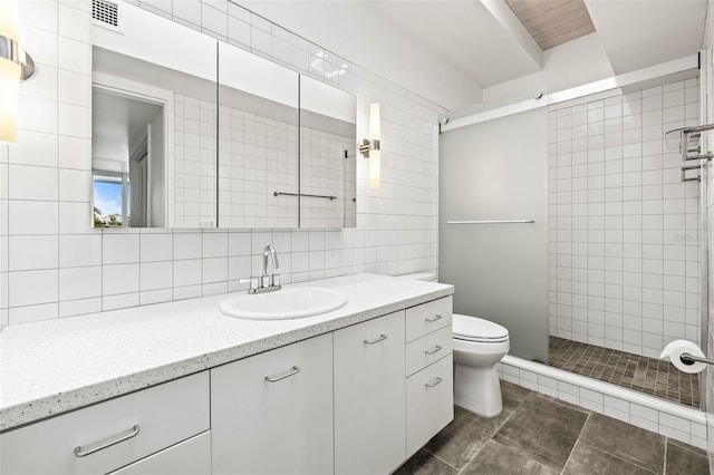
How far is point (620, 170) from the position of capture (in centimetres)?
260

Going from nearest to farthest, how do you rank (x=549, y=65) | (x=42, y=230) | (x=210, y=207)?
(x=42, y=230)
(x=210, y=207)
(x=549, y=65)

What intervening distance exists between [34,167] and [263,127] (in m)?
0.82

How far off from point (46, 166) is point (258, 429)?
3.46 feet

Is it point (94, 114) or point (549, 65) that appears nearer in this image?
point (94, 114)

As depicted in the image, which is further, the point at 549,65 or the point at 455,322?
the point at 549,65

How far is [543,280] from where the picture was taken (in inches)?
84.7

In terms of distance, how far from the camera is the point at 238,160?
1438 millimetres

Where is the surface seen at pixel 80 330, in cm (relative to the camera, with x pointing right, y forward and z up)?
(-81, 94, -27)

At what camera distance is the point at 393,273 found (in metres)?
2.32

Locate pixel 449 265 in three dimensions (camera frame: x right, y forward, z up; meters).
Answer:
(0.77, 2.69, -0.24)

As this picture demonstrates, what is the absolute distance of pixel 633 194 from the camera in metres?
2.54

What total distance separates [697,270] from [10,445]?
3449 mm

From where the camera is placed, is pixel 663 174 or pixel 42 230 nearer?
pixel 42 230

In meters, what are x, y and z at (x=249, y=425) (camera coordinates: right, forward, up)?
(-0.29, 0.87, -0.51)

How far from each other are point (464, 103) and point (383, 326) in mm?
2547

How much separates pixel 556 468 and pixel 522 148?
1853 millimetres

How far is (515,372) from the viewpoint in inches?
87.0

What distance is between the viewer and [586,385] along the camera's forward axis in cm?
191

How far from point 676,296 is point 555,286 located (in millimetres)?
794

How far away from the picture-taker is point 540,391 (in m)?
2.09

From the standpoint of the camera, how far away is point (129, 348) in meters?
0.80

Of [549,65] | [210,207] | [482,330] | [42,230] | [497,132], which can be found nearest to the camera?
[42,230]
